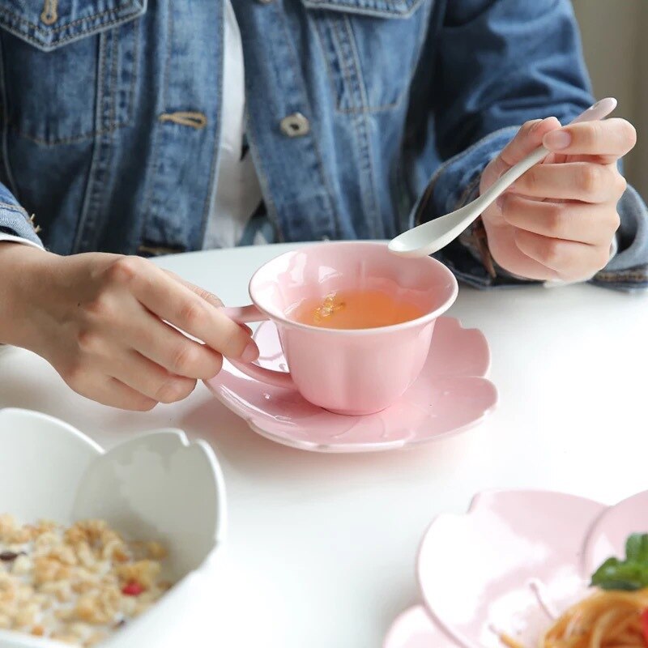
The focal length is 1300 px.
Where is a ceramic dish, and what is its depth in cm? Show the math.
Position in the image: (388, 428)
Endpoints: (228, 407), (495, 390)
Size in the image = √((495 - 228)² + (407 - 390)²) = 268 px
Real size ≈ 13.4 cm
Distance = focal length · real size / size in the image = 1300 · 13.4 / 268 = 65.0 cm
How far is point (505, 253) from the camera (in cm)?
74.2
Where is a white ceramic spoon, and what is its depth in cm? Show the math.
Position in the image: (471, 211)
Endpoints: (398, 254), (616, 100)
Size in the image = √((616 - 398)² + (254 - 100)²) = 267 px
Real size ≈ 13.9 cm
Distance = focal length · real size / size in the image = 1300 · 13.9 / 267 = 67.7 cm
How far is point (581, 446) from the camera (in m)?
0.628
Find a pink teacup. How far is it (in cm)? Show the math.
Position in the image: (347, 351)
Endpoints: (229, 360), (451, 304)
Size in the image = √((451 - 229)² + (360 - 304)²) = 229 px
Real size ≈ 11.3 cm
Distance = focal length · real size / size in the image = 1300 · 11.3 / 229 = 64.1 cm
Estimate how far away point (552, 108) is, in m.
0.888
